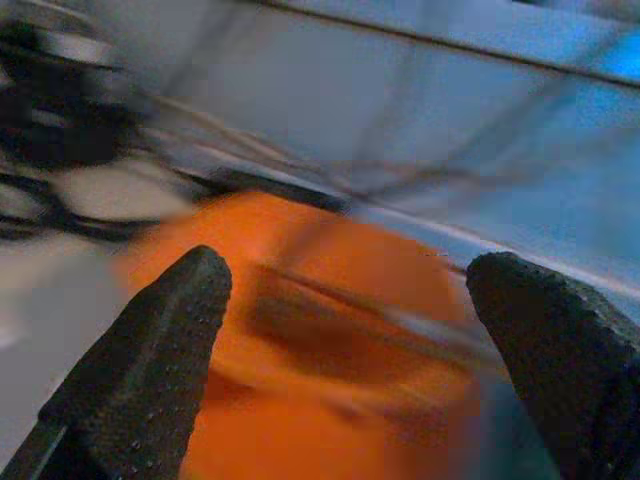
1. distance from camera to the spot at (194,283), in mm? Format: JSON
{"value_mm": 82}
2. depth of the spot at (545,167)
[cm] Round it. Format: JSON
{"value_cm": 35}
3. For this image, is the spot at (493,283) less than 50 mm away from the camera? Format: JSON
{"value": false}
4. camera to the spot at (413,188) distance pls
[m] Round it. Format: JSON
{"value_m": 0.41}
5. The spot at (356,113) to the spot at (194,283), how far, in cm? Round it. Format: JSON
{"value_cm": 34}
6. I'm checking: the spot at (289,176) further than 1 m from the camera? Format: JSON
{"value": false}
